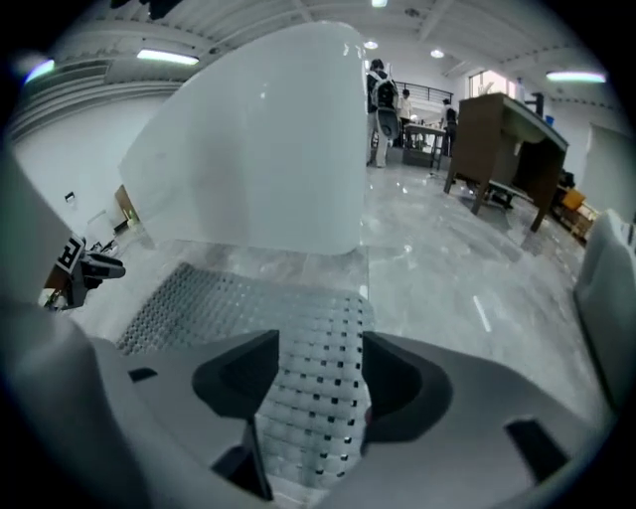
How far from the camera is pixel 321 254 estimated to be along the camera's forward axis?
43.2 centimetres

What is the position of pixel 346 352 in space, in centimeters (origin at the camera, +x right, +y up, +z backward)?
(4.2, -15.5, -21.8)

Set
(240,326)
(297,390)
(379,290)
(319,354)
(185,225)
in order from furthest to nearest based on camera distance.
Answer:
(185,225)
(379,290)
(240,326)
(319,354)
(297,390)

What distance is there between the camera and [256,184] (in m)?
0.349

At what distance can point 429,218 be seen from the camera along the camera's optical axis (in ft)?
1.962

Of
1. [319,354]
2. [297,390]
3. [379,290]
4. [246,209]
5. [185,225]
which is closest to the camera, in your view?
[297,390]

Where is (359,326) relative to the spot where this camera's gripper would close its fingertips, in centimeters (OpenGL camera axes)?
(7.8, -7.4, -14.6)

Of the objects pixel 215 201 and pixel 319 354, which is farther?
pixel 215 201

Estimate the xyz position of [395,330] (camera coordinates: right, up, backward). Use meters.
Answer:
(0.139, -0.138, -0.247)

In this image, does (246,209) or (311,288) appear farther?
(246,209)

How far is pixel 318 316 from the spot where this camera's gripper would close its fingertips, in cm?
17.9

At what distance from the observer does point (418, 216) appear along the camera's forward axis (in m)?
0.615

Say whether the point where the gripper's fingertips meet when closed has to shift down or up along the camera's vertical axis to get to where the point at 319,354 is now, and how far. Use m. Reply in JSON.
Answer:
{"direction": "down", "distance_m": 0.105}

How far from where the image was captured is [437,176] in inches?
61.10

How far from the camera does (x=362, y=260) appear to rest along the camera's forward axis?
40.4cm

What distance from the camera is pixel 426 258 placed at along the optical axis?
39.2 centimetres

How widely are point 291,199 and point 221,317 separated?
0.315m

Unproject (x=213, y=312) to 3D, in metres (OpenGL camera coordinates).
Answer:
(-0.234, -0.123, -0.277)

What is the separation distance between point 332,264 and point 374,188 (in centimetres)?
82.9

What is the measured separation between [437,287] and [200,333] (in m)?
0.544

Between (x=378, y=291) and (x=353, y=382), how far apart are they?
7.65 inches

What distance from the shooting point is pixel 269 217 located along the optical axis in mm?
399

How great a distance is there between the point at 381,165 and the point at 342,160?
202.7 cm

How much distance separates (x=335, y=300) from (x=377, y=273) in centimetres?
13.6

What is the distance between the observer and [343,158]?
27.9 cm

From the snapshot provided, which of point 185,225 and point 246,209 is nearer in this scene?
point 246,209

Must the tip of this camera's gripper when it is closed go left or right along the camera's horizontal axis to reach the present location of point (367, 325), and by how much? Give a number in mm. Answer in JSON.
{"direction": "right", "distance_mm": 93}
